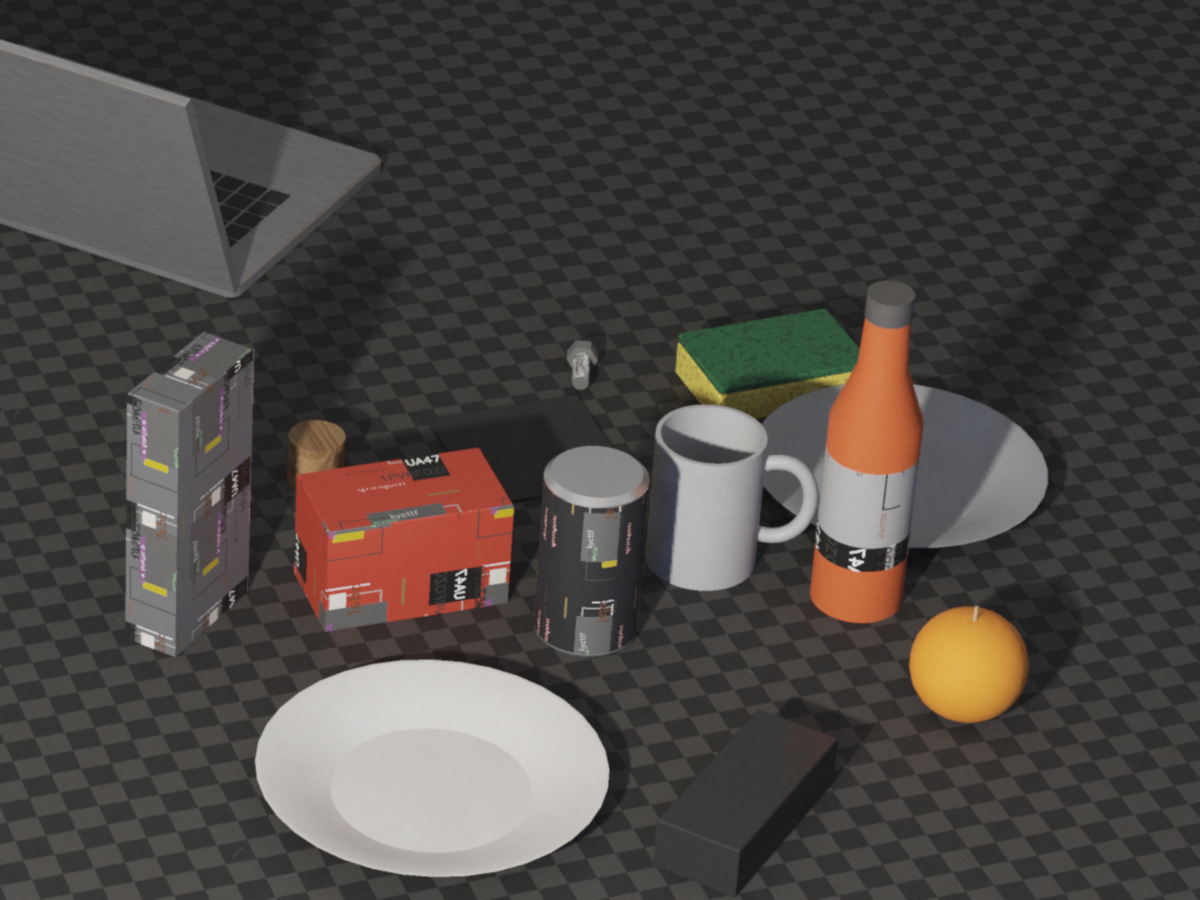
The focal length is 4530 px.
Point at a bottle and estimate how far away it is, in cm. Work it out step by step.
Position in the image: (870, 470)
Edge pixels: (826, 446), (919, 456)
Size in pixels = sqrt((919 - 826)^2 + (456 - 446)^2) = 94 px
Physical size: about 5.9 cm
Depth = focal length * physical size / size in pixels = 4530 * 5.9 / 94 = 284.3 cm
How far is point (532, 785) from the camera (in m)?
2.75
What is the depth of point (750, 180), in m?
3.38
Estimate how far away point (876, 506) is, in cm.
287.0
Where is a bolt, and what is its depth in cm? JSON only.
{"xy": [581, 362], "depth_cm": 313.1}
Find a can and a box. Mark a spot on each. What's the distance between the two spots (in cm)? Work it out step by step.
Can: at (591, 551), depth: about 282.0 cm
Box: at (402, 539), depth: about 285.4 cm
Gap across the image: about 11.9 cm
Depth gap = 285.4 - 282.0 = 3.4 cm
Distance = sqrt(gap across the image^2 + depth gap^2) = sqrt(11.9^2 + 3.4^2) = 12.4 cm
